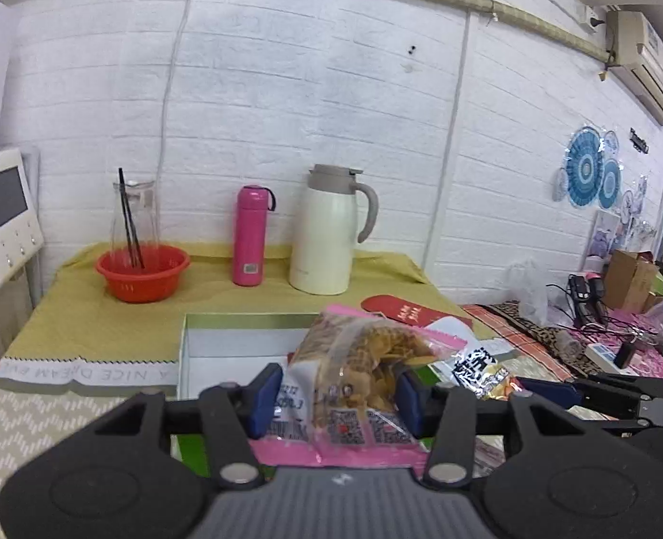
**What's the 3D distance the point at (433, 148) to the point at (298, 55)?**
399 mm

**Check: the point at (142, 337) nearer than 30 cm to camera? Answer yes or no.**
no

